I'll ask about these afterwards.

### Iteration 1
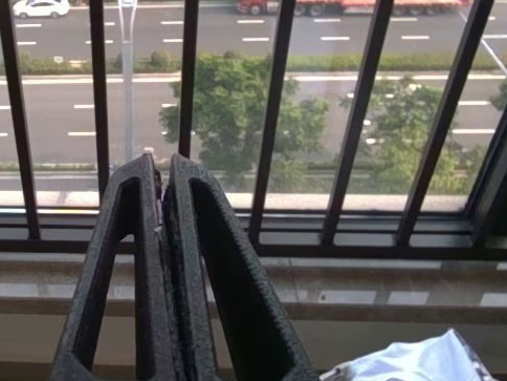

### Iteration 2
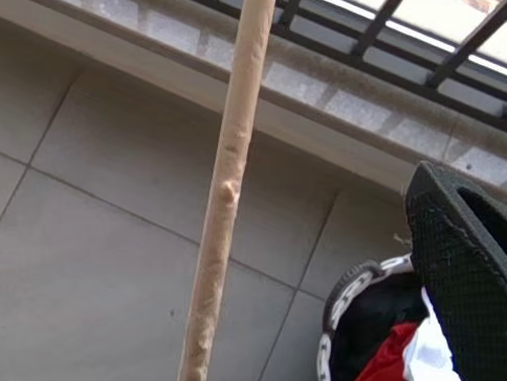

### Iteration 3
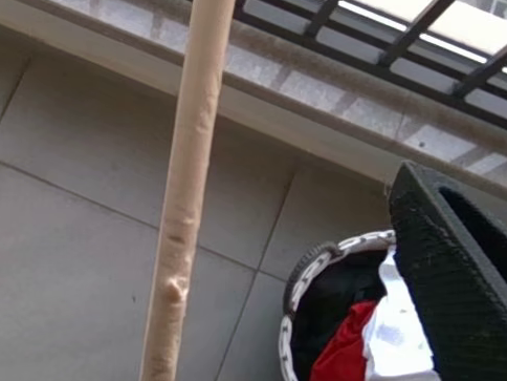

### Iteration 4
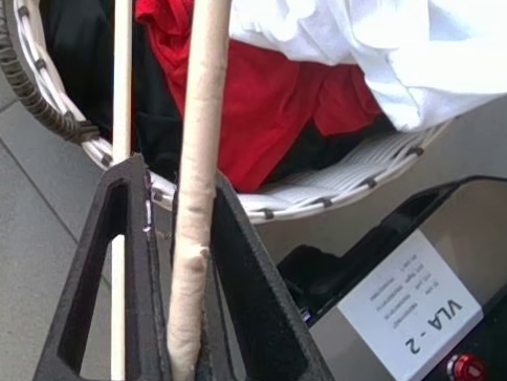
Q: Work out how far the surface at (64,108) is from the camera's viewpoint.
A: 17.8 in
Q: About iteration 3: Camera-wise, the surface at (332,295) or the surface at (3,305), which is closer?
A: The surface at (332,295)
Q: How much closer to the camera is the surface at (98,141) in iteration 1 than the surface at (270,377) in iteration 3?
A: 8.3 in
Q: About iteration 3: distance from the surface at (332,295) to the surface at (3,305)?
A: 24.4 in
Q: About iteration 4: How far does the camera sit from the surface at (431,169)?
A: 36.6 in
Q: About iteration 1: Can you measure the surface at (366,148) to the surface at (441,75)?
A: 6.5 in
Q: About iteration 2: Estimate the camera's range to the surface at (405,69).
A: 47.0 in
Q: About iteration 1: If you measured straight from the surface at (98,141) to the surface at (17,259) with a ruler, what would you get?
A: 11.2 in
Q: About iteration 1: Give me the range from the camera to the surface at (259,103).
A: 44.1 in
